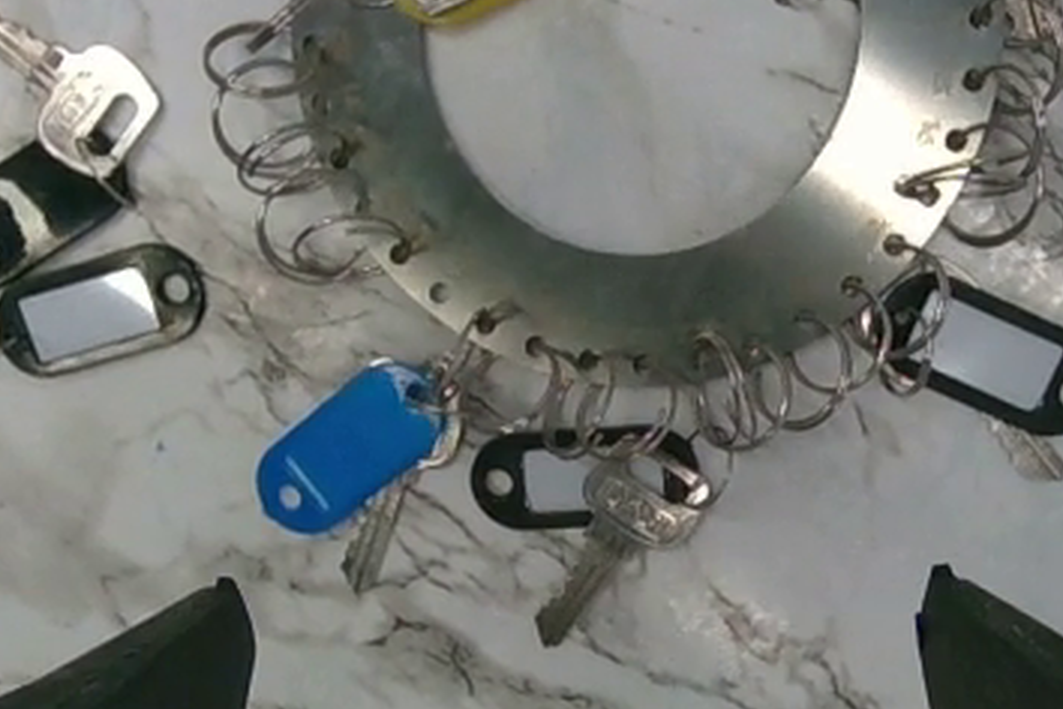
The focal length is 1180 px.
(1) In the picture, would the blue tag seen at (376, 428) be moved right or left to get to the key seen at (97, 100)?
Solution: left
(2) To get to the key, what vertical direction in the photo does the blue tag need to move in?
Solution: up
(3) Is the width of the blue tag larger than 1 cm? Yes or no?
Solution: yes
